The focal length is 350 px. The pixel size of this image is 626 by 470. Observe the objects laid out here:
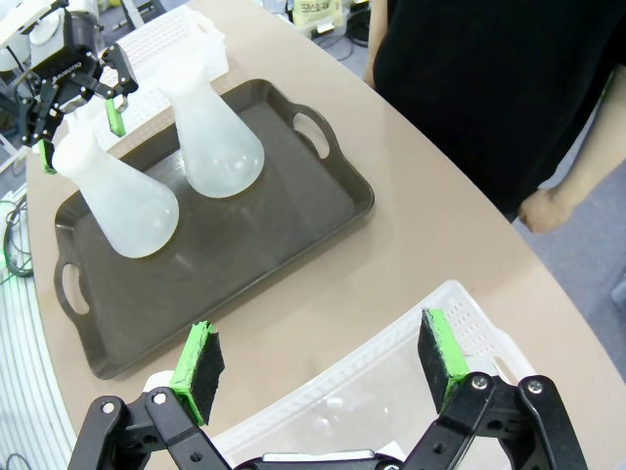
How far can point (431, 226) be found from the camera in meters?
0.39

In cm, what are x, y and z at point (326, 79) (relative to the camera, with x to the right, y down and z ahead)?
(1.9, -25.0, 51.4)

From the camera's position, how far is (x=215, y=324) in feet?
1.23

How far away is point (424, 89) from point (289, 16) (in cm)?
170.7

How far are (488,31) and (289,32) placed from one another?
1.296ft

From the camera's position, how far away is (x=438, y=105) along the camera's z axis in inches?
17.46

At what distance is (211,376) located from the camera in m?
0.12

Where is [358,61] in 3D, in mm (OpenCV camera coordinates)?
(238, -961, 1725)

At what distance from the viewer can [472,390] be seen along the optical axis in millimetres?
84

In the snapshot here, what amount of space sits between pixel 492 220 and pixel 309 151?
0.24 m

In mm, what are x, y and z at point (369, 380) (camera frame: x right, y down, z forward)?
(55, 138, 331)

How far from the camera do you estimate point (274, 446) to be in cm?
31.3

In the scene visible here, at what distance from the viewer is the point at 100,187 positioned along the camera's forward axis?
312mm

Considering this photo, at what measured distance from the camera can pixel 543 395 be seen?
0.08 m

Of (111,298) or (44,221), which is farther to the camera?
(44,221)

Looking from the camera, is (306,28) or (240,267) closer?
(240,267)

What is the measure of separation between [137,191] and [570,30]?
489 mm

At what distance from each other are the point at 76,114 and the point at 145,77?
0.449 ft

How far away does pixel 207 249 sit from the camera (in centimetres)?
40.9

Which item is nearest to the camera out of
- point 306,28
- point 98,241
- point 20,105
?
point 20,105

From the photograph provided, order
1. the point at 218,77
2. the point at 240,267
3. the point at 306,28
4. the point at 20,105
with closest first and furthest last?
the point at 20,105 < the point at 240,267 < the point at 218,77 < the point at 306,28

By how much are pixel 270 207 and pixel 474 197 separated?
0.25 meters

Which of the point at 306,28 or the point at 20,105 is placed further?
the point at 306,28
